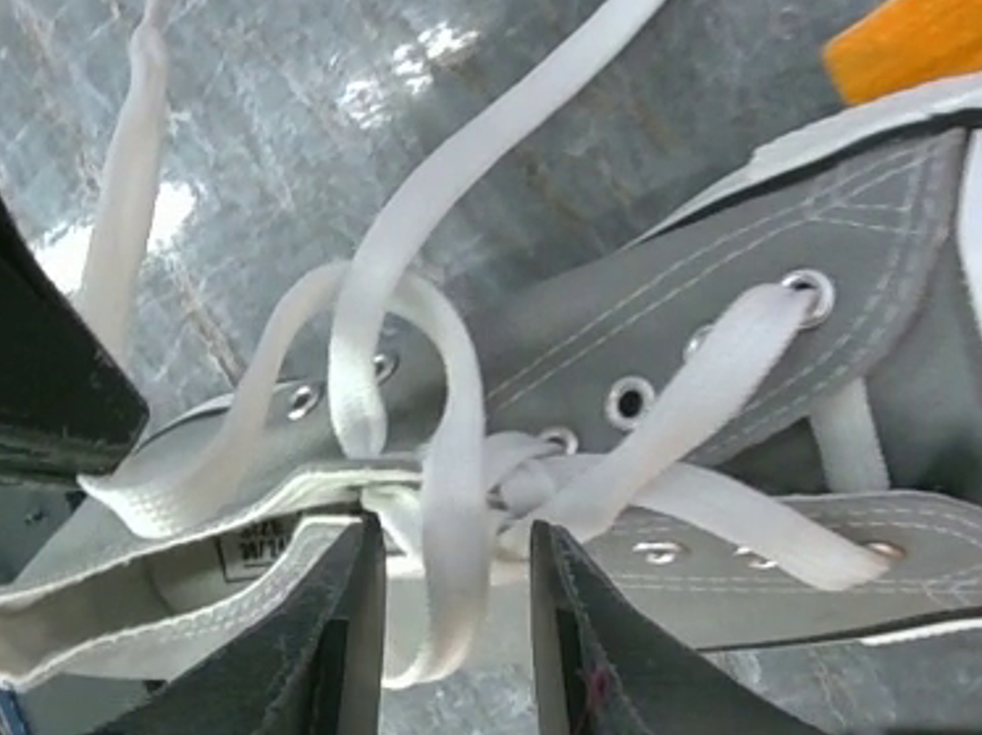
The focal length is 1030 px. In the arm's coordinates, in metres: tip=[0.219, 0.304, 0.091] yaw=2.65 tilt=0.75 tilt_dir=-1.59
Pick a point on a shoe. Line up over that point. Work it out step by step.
Shoe: pixel (962, 366)
Spot straight below the gripper: (472, 539)
Gap right in the picture ≈ 0.066 m
Gap up in the picture ≈ 0.026 m
Picture right, in the arm's axes = (cos(yaw), sin(yaw)) = (cos(2.65), sin(2.65)) = (-0.882, 0.472)
Picture up, in the arm's axes = (-sin(yaw), cos(yaw)) = (-0.472, -0.882)
Move = gap right × picture right + gap up × picture up = 0.066 × (-0.882, 0.472) + 0.026 × (-0.472, -0.882) = (-0.070, 0.008) m
Target = tip + move = (0.219, 0.304) + (-0.070, 0.008) = (0.149, 0.312) m
Length of the move = √((-0.070)² + 0.008²) = 0.070 m
Lined up before moving (within 0.02 m)? 0.070 ≥ 0.02, so no
